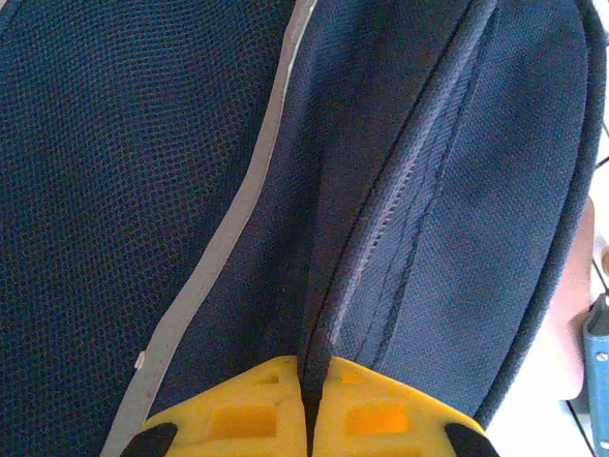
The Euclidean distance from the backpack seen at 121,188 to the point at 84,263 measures 2.6 centimetres.
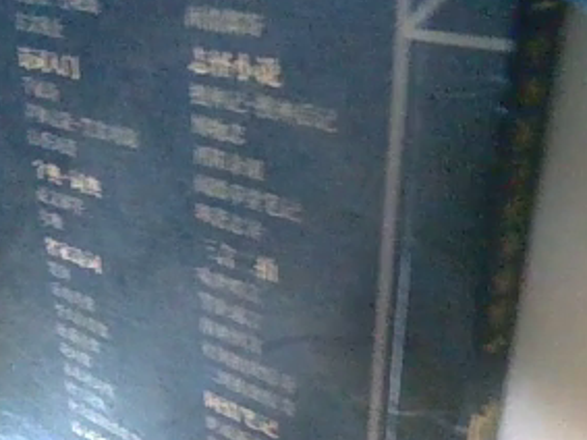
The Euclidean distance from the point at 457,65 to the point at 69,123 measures 5.0 centimetres.
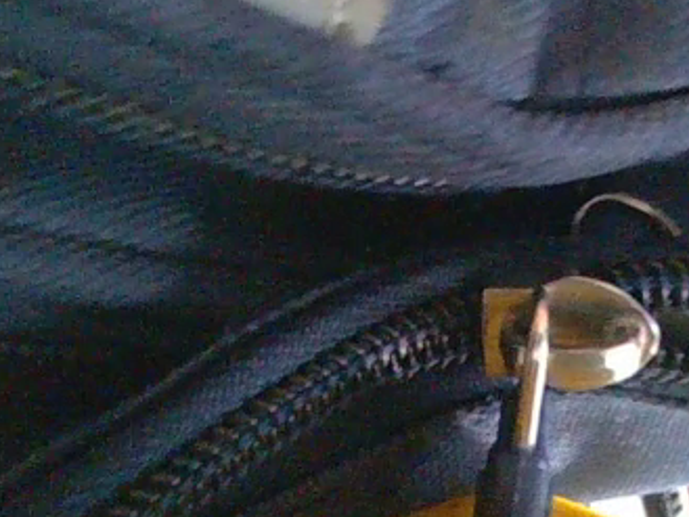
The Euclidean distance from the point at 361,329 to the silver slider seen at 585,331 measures 2.3 centimetres.
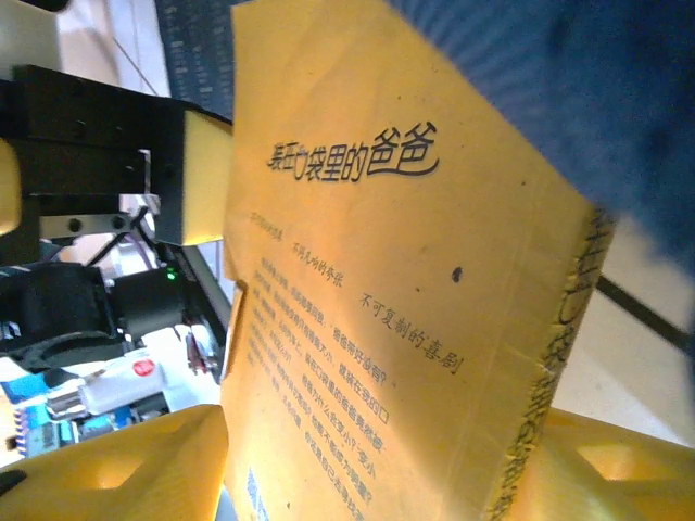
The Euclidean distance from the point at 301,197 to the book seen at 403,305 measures 5.3 centimetres.
